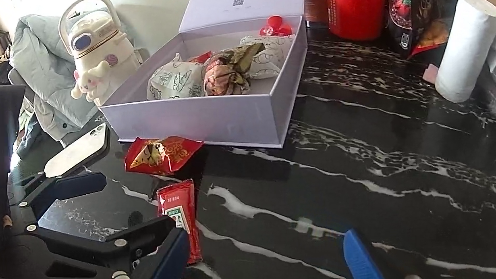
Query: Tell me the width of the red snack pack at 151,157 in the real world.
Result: approximately 34 millimetres
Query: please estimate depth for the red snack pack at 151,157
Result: approximately 229 millimetres
